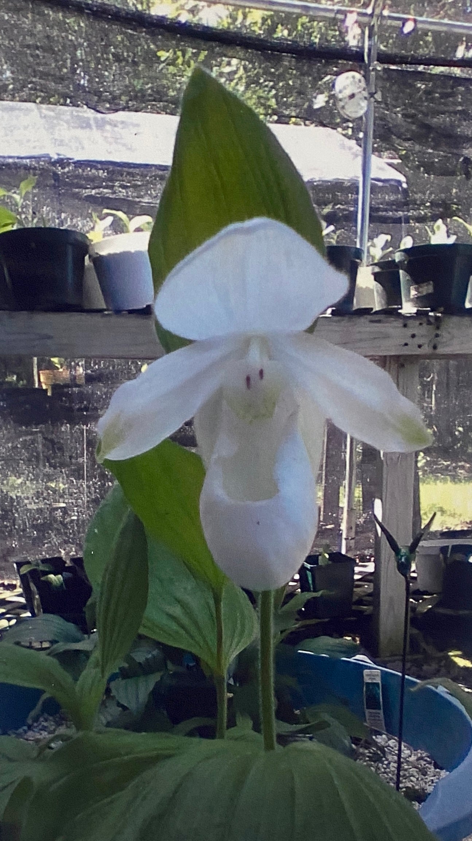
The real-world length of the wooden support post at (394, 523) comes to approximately 0.58 meters.
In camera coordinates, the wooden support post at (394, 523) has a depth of 1.65 meters.
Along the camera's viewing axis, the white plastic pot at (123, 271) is 1.60 meters out.
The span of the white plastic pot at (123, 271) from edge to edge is 0.15 meters.
